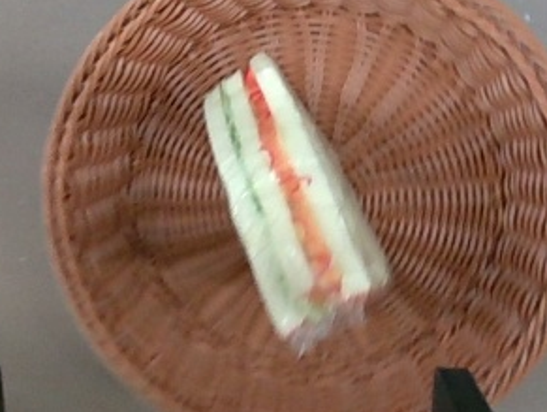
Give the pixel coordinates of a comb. I don't see a comb.
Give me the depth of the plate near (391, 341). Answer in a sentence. No plate in view, so I can't say.
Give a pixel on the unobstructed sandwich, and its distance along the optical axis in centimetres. (292, 202), 34.5cm
